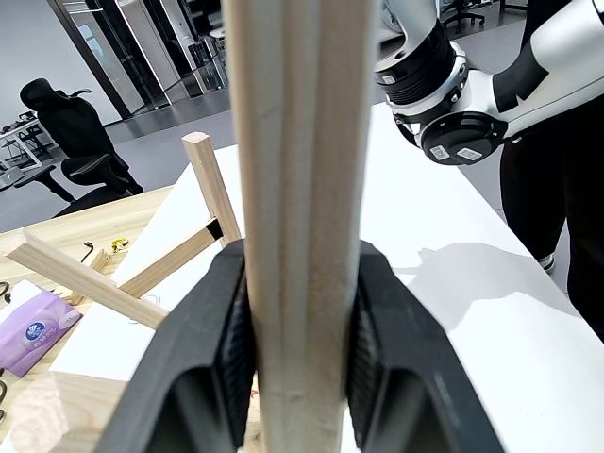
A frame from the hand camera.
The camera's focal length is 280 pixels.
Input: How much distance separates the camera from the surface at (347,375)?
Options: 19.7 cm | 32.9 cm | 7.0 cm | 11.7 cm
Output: 7.0 cm
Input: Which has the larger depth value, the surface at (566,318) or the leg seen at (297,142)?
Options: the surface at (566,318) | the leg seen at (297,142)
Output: the surface at (566,318)
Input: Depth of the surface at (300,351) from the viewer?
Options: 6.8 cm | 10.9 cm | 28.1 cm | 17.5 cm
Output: 6.8 cm
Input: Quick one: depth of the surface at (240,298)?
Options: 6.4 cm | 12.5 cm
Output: 6.4 cm
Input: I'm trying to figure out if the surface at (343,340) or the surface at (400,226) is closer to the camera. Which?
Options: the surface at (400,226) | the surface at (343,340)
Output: the surface at (343,340)
